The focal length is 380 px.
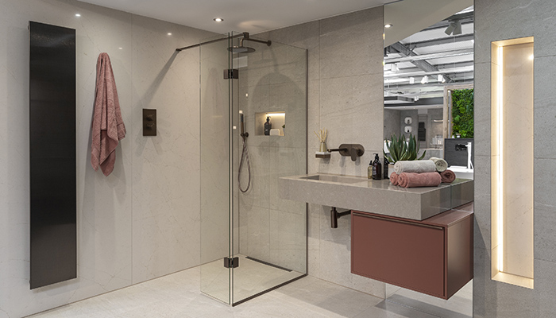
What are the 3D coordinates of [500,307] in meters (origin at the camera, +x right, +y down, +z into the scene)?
(1.55, 1.03, 2.68)

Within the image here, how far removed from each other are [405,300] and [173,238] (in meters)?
2.26

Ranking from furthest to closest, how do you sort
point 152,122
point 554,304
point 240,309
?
point 152,122 > point 240,309 > point 554,304

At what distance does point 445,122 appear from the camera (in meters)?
2.87

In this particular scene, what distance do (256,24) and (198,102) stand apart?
3.31ft

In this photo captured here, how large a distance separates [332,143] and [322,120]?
241mm

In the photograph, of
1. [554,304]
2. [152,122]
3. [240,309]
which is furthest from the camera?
[152,122]

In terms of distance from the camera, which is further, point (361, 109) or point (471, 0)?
point (361, 109)

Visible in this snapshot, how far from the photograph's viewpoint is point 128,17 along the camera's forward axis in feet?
11.3

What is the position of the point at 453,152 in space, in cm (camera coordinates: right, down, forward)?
(129, -5, 283)

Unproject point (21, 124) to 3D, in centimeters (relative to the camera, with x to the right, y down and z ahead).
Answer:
(-190, -26, 284)

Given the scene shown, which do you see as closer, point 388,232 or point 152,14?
point 388,232

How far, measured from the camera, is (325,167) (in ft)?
11.9

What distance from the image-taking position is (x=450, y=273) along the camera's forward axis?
8.13 feet

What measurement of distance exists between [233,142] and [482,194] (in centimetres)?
186

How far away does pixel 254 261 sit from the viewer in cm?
327

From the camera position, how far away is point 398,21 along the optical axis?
312cm

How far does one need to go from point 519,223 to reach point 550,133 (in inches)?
25.4

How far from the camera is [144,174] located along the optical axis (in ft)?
12.0

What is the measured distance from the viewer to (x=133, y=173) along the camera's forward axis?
3566 millimetres

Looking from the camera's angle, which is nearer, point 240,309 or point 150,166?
point 240,309

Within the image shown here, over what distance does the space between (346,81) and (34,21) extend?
2.53 m

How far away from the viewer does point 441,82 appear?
292cm
